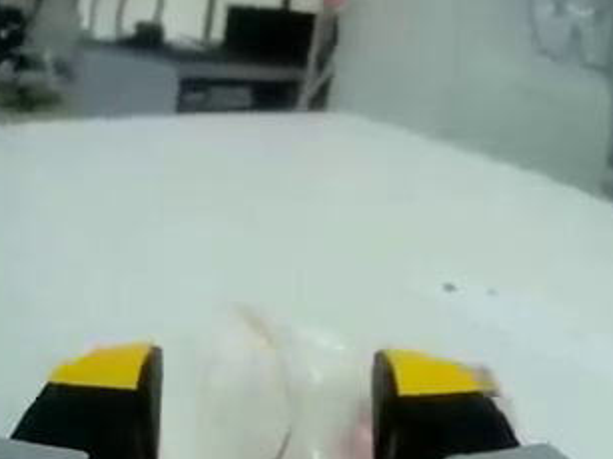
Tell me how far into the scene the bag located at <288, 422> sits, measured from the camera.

about 0.161 metres

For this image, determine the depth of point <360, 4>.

about 2.462 metres

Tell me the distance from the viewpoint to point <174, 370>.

about 0.172 metres

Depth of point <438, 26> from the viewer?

about 2.332 metres

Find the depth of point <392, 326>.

about 0.238 metres

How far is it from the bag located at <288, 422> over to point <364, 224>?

about 0.237 metres

